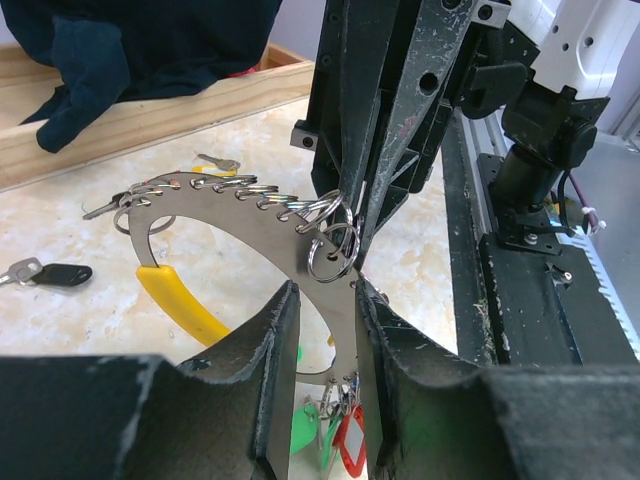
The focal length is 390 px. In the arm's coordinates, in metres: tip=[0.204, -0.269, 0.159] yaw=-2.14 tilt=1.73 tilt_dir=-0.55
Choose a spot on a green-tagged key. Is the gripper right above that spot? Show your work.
Green-tagged key: at (305, 417)
Where the gripper would land: (306, 442)
Gap right in the picture ≈ -0.002 m
Gap up in the picture ≈ 0.016 m
Picture right, in the arm's axes = (cos(yaw), sin(yaw)) = (cos(-2.14), sin(-2.14)) = (-0.539, -0.842)
Picture up, in the arm's axes = (-sin(yaw), cos(yaw)) = (0.842, -0.539)
Move = gap right × picture right + gap up × picture up = -0.002 × (-0.539, -0.842) + 0.016 × (0.842, -0.539) = (0.015, -0.007) m
New position = tip + move = (0.204, -0.269) + (0.015, -0.007) = (0.219, -0.276) m
Length of the move = √(0.015² + (-0.007)²) = 0.017 m
Lined up (within 0.02 m)? 0.017 < 0.02, so yes
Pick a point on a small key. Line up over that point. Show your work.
Small key: at (21, 272)
Where the gripper would land: (306, 442)
Gap right in the picture ≈ -0.233 m
Gap up in the picture ≈ 0.111 m
Picture right, in the arm's axes = (cos(yaw), sin(yaw)) = (cos(-2.14), sin(-2.14)) = (-0.539, -0.842)
Picture up, in the arm's axes = (-sin(yaw), cos(yaw)) = (0.842, -0.539)
Move = gap right × picture right + gap up × picture up = -0.233 × (-0.539, -0.842) + 0.111 × (0.842, -0.539) = (0.219, 0.136) m
New position = tip + move = (0.204, -0.269) + (0.219, 0.136) = (0.423, -0.133) m
Length of the move = √(0.219² + 0.136²) = 0.258 m
Already lined up (within 0.02 m)? 0.258 ≥ 0.02, so no
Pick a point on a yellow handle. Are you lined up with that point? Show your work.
Yellow handle: at (161, 280)
Where the gripper would land: (306, 442)
Gap right in the picture ≈ -0.073 m
Gap up in the picture ≈ 0.020 m
Picture right, in the arm's axes = (cos(yaw), sin(yaw)) = (cos(-2.14), sin(-2.14)) = (-0.539, -0.842)
Picture up, in the arm's axes = (-sin(yaw), cos(yaw)) = (0.842, -0.539)
Move = gap right × picture right + gap up × picture up = -0.073 × (-0.539, -0.842) + 0.020 × (0.842, -0.539) = (0.056, 0.051) m
New position = tip + move = (0.204, -0.269) + (0.056, 0.051) = (0.260, -0.218) m
Length of the move = √(0.056² + 0.051²) = 0.076 m
Lined up (within 0.02 m)? 0.076 ≥ 0.02, so no
